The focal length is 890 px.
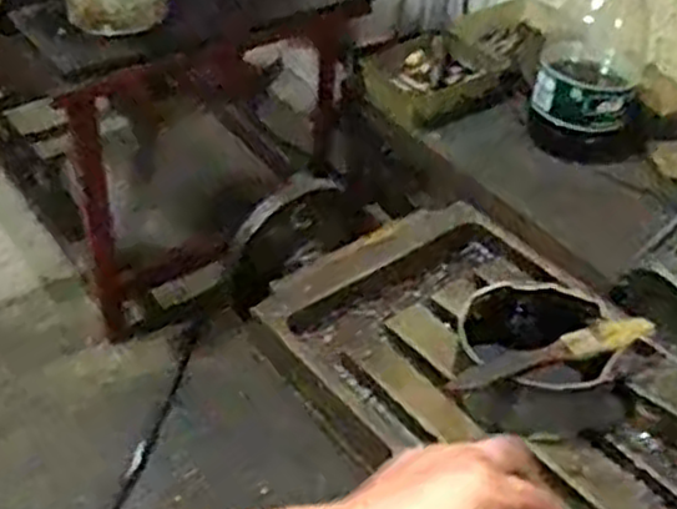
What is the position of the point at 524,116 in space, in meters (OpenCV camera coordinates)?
(0.356, -0.264, 1.708)

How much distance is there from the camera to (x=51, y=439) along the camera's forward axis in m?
1.72

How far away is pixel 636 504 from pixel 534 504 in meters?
0.19

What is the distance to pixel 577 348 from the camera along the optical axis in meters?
0.62

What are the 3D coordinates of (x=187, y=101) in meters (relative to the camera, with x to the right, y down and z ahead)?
(-0.393, -0.398, 2.314)

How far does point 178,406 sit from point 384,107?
28.13 inches

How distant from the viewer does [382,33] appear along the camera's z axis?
7.864ft

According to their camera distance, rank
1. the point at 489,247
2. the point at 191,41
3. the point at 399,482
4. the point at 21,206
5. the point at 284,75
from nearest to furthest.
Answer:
the point at 399,482 < the point at 489,247 < the point at 191,41 < the point at 21,206 < the point at 284,75

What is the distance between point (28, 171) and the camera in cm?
218.1

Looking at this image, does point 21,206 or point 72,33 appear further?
point 21,206

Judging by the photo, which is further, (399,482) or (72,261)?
(72,261)

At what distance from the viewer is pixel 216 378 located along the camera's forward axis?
1762 mm

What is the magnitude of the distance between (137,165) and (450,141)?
937 millimetres

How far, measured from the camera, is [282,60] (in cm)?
250.7

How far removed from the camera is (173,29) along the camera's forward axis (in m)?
1.49

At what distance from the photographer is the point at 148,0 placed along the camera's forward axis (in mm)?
1418

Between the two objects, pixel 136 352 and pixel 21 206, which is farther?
pixel 21 206

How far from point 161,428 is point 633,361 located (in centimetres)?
124.0

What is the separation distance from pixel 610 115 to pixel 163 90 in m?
1.18

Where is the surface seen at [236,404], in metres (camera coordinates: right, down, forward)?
(-0.197, 0.288, 1.729)

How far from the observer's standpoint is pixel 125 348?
1.80 m

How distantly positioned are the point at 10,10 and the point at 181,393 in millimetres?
773

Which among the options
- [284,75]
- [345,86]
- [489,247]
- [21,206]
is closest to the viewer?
[489,247]
